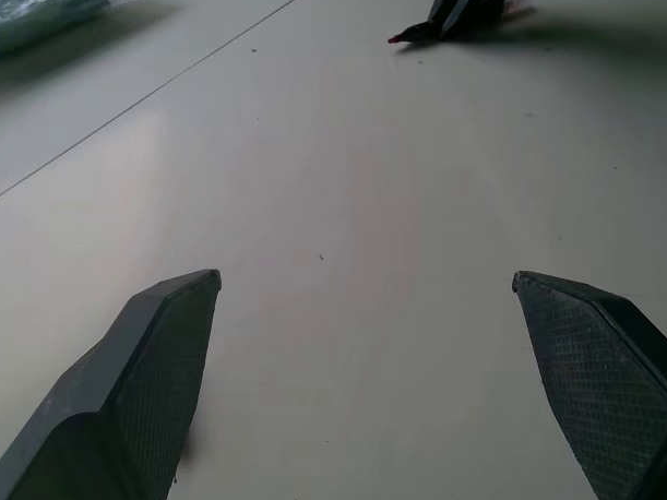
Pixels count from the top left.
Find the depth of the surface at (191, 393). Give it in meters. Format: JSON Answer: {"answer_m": 0.083}
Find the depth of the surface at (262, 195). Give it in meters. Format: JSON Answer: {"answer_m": 0.211}
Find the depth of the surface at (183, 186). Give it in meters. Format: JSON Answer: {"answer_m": 0.218}
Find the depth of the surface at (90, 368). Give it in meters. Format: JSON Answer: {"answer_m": 0.061}
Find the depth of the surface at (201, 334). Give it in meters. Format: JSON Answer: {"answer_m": 0.090}
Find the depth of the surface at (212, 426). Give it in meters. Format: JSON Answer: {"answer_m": 0.149}
